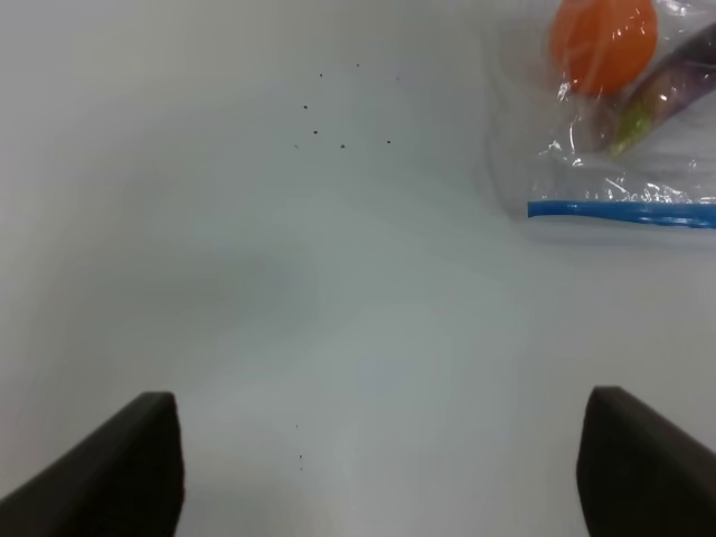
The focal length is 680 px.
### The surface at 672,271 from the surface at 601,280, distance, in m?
0.048 m

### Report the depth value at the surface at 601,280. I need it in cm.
44.5 cm

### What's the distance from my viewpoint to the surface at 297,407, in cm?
39.4 cm

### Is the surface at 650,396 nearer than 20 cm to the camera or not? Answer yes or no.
No

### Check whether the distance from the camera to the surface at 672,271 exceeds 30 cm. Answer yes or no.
Yes

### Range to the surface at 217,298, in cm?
44.2 cm

